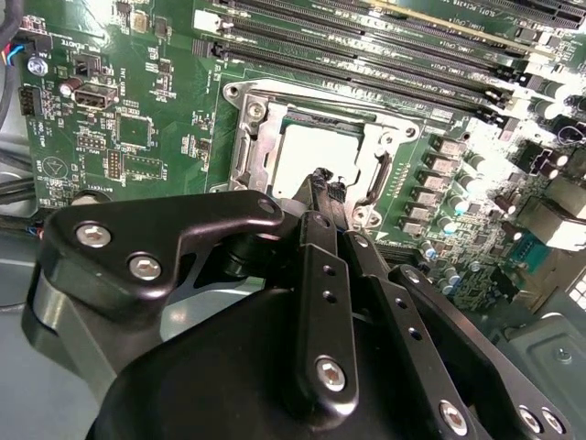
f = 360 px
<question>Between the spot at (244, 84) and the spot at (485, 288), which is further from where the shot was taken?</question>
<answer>spot at (485, 288)</answer>
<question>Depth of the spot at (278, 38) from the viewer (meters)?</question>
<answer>0.162</answer>
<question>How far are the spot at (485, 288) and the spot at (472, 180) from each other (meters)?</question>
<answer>0.099</answer>
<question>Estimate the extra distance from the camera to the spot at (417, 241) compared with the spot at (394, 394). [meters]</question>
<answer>0.156</answer>
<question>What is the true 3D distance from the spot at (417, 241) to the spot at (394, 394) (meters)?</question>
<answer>0.169</answer>
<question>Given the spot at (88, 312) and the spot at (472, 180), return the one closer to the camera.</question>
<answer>spot at (88, 312)</answer>
